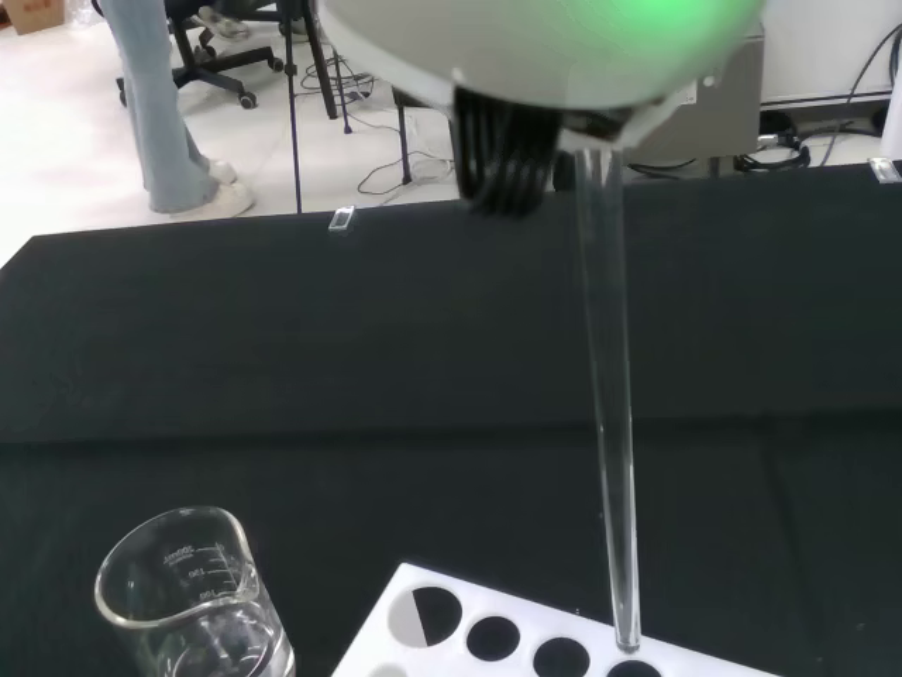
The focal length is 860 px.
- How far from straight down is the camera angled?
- 54°.
